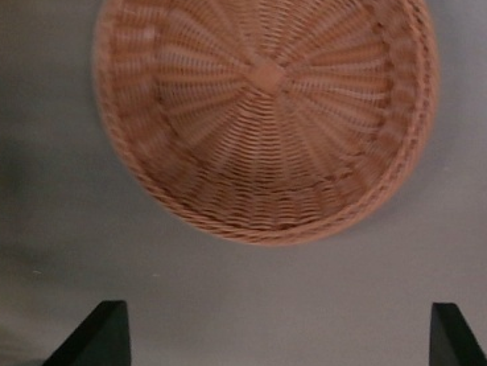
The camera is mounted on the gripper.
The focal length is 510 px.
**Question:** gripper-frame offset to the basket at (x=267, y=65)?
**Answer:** left 3.6 centimeters, up 7.3 centimeters and forward 32.1 centimeters

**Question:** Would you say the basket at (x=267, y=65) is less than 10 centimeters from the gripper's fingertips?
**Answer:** no

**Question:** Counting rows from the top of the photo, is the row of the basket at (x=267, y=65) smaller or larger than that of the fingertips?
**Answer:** smaller

